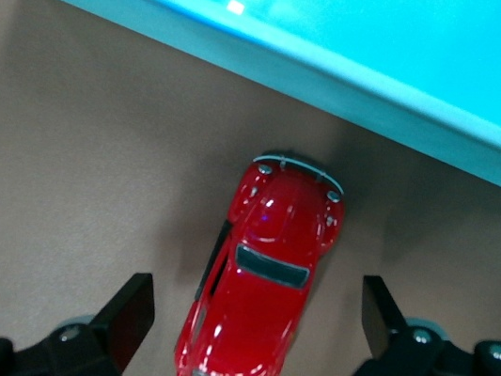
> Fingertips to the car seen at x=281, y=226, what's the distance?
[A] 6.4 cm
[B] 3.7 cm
[B] 3.7 cm
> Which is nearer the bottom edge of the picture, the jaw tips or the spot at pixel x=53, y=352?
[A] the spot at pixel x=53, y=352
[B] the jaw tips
[A] the spot at pixel x=53, y=352
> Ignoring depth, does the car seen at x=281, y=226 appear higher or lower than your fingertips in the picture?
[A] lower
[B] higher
[B] higher
